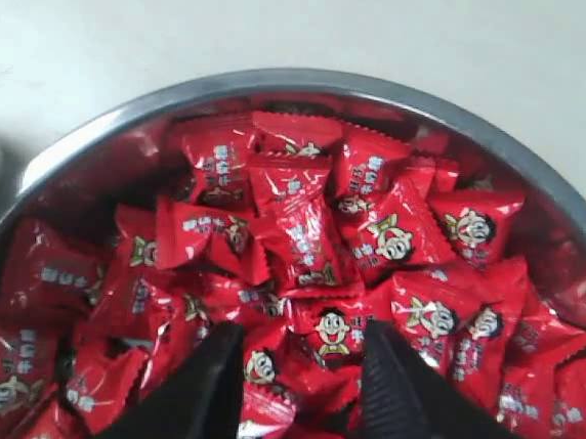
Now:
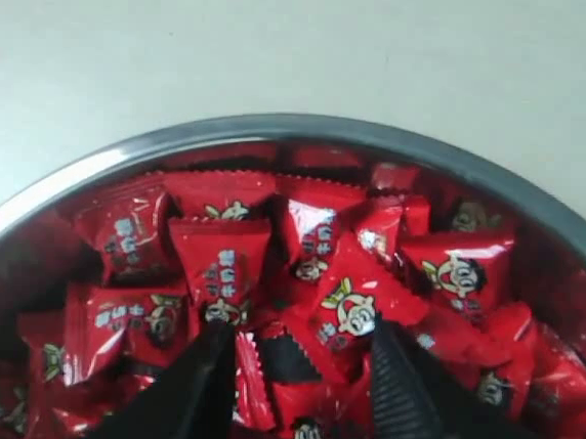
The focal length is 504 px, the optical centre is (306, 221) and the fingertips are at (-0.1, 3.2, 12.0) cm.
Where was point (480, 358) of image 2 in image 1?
[481, 296]
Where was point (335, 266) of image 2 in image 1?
[386, 203]
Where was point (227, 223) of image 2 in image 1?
[297, 159]
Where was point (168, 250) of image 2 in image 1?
[247, 177]
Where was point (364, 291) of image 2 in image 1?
[405, 227]
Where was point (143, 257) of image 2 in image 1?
[232, 180]
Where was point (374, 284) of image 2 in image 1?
[416, 223]
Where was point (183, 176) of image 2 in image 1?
[271, 115]
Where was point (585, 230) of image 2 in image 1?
[582, 207]
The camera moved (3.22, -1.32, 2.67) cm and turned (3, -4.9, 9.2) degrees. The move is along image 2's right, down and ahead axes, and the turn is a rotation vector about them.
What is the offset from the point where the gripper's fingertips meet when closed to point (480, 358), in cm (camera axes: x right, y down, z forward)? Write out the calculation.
Same point in image 1: (481, 296)
Lens distortion: small
Without the rotation = (481, 296) rotated by (-3, 4.9, -9.2) degrees = (545, 292)
Disparity in y = 292 - 358 = -66 px
Pixels from centre = 292 - 221 = 71 px
Depth = (focal length * move down - pixels from centre * move ahead) / disparity = (504 * (-1.32) - 71 * 2.67) / (-66) = (-665.28 - 189.57) / (-66) = -854.85 / (-66) = 13.0 cm
Right of the camera = (x - centre x) * depth / focal length = (480 - 306) * 13.0 / 504 = 4.5 cm
Down from the camera = (y - centre y) * depth / focal length = (358 - 221) * 13.0 / 504 = 3.5 cm
From the fingertips = (right, down, depth) - fingertips = (4.5, 3.5, 13.0) - (-0.1, 3.2, 12.0) = (4.6, 0.3, 1.0) cm
Between the fingers? maybe
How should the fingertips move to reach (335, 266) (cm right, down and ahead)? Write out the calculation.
Same point in image 1: (386, 203)
Lens distortion: small
Without the rotation = (386, 203) rotated by (-3, 4.9, -9.2) degrees = (429, 213)
Disparity in x = 429 - 335 = 94 px
Pixels from centre = 429 - 306 = 123 px
Depth = (focal length * move right - pixels from centre * move ahead) / disparity = (504 * 3.22 - 123 * 2.67) / 94 = (1622.88 - 328.41) / 94 = 1294.47 / 94 = 13.8 cm
Right of the camera = (x - centre x) * depth / focal length = (335 - 306) * 13.8 / 504 = 0.8 cm
Down from the camera = (y - centre y) * depth / focal length = (266 - 221) * 13.8 / 504 = 1.2 cm
From the fingertips = (right, down, depth) - fingertips = (0.8, 1.2, 13.8) - (-0.1, 3.2, 12.0) = (0.9, -2.0, 1.8) cm
Between the fingers? no
